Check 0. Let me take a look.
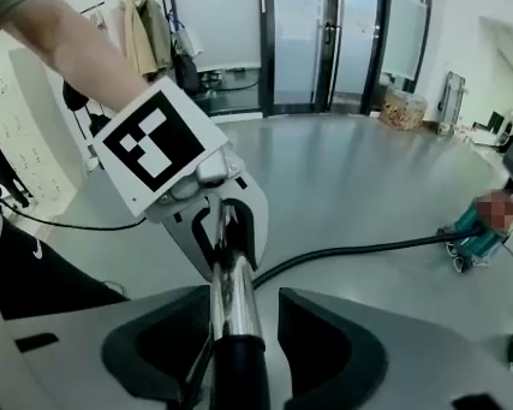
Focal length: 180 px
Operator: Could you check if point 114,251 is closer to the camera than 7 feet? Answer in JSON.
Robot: {"value": true}
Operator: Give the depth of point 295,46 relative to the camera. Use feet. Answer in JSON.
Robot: {"value_ft": 5.8}
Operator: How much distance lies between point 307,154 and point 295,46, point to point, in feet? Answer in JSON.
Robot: {"value_ft": 4.7}
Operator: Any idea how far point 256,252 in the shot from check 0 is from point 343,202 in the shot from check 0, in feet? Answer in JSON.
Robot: {"value_ft": 3.9}
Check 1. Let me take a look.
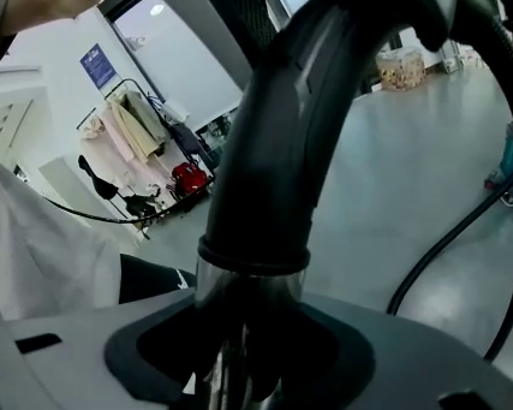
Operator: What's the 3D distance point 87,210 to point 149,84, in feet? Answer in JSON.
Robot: {"value_ft": 6.1}
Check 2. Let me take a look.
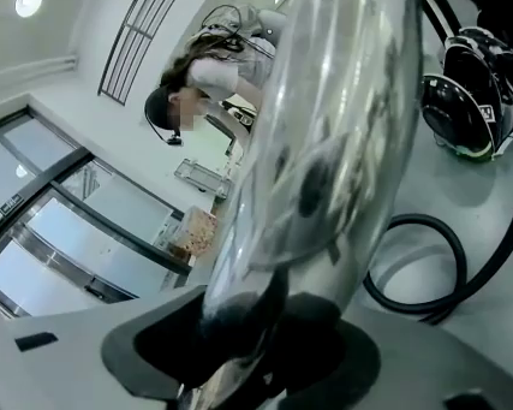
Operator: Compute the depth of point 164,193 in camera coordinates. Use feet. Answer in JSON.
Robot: {"value_ft": 9.8}
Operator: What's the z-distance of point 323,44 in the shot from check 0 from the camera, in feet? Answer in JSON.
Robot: {"value_ft": 5.8}
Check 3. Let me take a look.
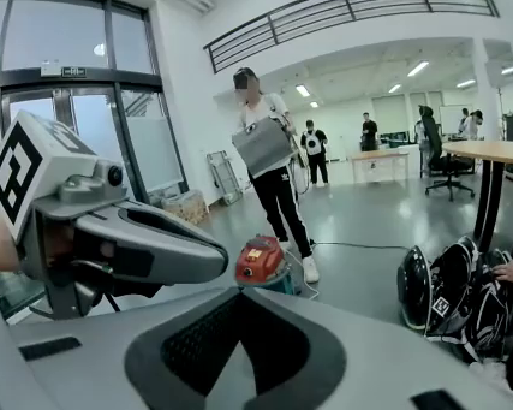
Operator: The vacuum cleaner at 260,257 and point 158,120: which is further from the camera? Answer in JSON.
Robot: {"value": "point 158,120"}
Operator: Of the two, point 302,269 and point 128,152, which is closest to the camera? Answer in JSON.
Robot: {"value": "point 302,269"}
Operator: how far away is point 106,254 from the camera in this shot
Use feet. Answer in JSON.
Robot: {"value_ft": 0.3}
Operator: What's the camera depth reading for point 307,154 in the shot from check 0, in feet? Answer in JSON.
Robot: {"value_ft": 5.4}
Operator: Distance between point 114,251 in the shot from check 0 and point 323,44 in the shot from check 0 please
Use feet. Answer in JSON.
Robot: {"value_ft": 9.9}
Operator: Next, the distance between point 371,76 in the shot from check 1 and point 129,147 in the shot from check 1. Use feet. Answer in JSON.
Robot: {"value_ft": 10.8}
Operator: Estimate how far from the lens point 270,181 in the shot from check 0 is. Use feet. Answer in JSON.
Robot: {"value_ft": 4.5}
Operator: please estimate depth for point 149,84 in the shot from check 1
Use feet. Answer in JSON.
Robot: {"value_ft": 5.7}
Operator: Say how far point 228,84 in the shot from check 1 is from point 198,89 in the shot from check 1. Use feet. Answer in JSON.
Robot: {"value_ft": 1.2}
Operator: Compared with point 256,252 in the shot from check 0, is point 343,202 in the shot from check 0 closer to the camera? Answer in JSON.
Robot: {"value": false}
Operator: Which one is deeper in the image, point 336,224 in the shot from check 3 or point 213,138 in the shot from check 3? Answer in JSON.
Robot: {"value": "point 213,138 in the shot from check 3"}
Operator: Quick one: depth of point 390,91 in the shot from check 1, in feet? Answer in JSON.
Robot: {"value_ft": 6.6}
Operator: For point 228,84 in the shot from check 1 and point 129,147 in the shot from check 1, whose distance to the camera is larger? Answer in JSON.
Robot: {"value": "point 228,84 in the shot from check 1"}
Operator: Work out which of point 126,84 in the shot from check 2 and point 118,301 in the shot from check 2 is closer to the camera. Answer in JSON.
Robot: {"value": "point 118,301 in the shot from check 2"}
